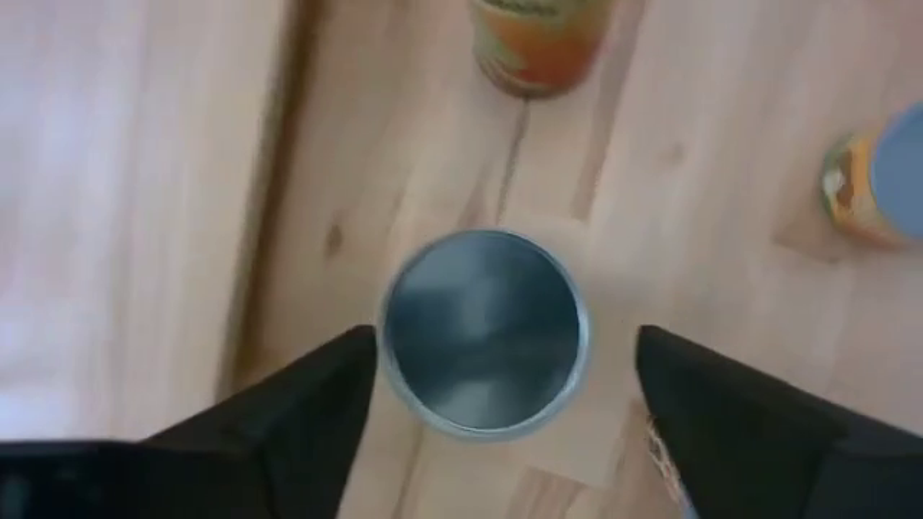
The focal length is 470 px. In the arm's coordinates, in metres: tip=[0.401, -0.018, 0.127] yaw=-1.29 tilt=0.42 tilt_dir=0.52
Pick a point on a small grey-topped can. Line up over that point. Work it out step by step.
Small grey-topped can: pixel (482, 312)
Where the gripper would land: (510, 334)
Error right in the picture ≈ -0.008 m
Error up in the picture ≈ 0.006 m
Picture right, in the arm's axes = (cos(yaw), sin(yaw)) = (cos(-1.29), sin(-1.29)) = (0.277, -0.961)
Picture up, in the arm's axes = (-sin(yaw), cos(yaw)) = (0.961, 0.277)
Move = error right × picture right + error up × picture up = -0.008 × (0.277, -0.961) + 0.006 × (0.961, 0.277) = (0.004, 0.009) m
Target = tip + move = (0.401, -0.018) + (0.004, 0.009) = (0.405, -0.009) m
Length of the move = √(0.004² + 0.009²) = 0.010 m
Lined up already (within 0.02 m)? 0.010 < 0.02, so yes
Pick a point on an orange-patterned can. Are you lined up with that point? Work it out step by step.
Orange-patterned can: pixel (537, 35)
Where the gripper would land: (510, 334)
Error right in the picture ≈ 0.010 m
Error up in the picture ≈ 0.104 m
Picture right, in the arm's axes = (cos(yaw), sin(yaw)) = (cos(-1.29), sin(-1.29)) = (0.277, -0.961)
Picture up, in the arm's axes = (-sin(yaw), cos(yaw)) = (0.961, 0.277)
Move = error right × picture right + error up × picture up = 0.010 × (0.277, -0.961) + 0.104 × (0.961, 0.277) = (0.103, 0.019) m
Target = tip + move = (0.401, -0.018) + (0.103, 0.019) = (0.504, 0.001) m
Length of the move = √(0.103² + 0.019²) = 0.105 m
Lined up (within 0.02 m)? 0.105 ≥ 0.02, so no
